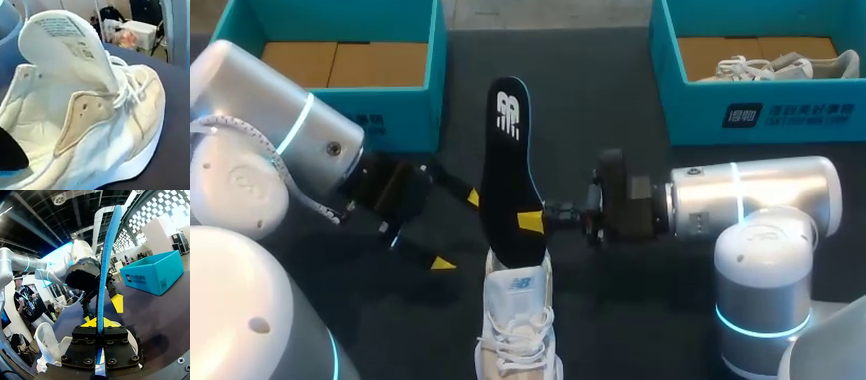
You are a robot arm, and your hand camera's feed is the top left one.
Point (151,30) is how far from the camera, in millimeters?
I'd estimate 2220 mm.

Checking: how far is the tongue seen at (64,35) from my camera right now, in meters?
It's 0.15 m away.

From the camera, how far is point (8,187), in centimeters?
Estimated at 11 cm.

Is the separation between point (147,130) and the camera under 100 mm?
no

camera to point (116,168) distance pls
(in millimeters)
Approximately 189 mm.

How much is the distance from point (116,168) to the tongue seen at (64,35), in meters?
About 0.13 m, straight-line.

